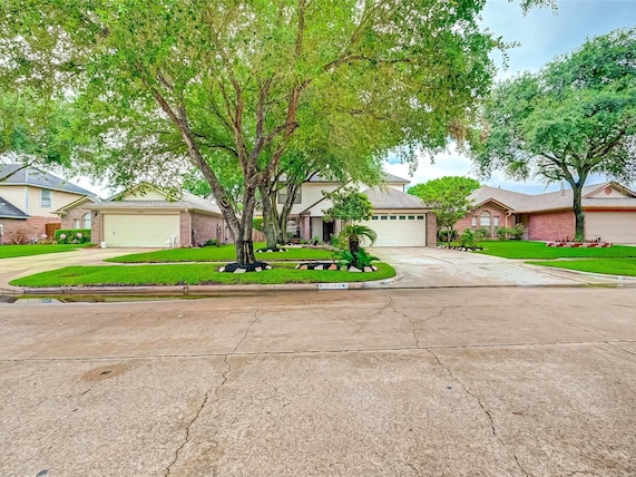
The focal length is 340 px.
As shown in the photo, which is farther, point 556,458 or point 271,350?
point 271,350

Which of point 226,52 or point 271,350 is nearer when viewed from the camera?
point 271,350

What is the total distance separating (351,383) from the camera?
3.28 meters

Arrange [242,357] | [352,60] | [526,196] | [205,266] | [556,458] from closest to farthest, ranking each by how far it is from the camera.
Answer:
[556,458], [242,357], [352,60], [205,266], [526,196]

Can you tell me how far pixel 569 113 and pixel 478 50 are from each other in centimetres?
1239

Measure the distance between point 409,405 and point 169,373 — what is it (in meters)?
2.40

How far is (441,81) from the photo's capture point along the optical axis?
8.50 metres

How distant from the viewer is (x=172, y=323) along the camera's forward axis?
5567mm

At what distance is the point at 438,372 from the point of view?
11.5 ft

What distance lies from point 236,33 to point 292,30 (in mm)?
1513

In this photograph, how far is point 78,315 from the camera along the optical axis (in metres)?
6.20

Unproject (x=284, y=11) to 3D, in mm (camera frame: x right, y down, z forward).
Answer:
(-832, -5660, 8573)

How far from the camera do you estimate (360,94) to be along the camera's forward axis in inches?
419

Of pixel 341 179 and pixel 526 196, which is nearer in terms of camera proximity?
pixel 341 179

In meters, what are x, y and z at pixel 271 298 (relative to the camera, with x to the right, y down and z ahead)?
(-1.07, 1.37, 7.86)

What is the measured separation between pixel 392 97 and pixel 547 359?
8.64 meters

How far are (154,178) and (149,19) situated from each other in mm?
9503

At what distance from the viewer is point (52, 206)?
1239 inches

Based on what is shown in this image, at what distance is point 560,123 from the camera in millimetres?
16446

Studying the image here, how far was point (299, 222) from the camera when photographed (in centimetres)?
2775

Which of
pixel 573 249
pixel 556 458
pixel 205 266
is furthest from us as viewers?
pixel 573 249

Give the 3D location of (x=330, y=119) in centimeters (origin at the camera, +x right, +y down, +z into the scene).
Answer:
(39, -376, 1089)

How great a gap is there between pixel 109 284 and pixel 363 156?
9.71 meters
